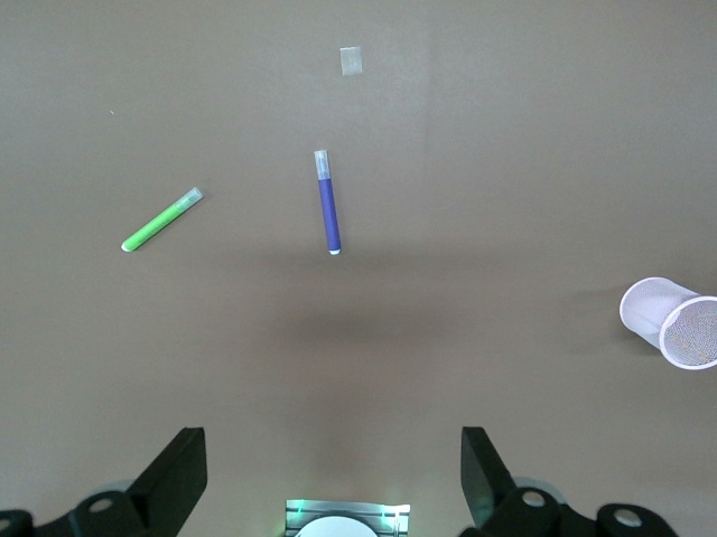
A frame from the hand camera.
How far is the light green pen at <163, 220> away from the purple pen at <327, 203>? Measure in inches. 8.5
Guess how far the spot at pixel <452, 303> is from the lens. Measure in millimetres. 581
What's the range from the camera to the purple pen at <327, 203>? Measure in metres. 0.540
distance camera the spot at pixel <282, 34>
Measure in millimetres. 498
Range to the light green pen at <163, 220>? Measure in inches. 22.0
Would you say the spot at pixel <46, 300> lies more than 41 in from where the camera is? Nope
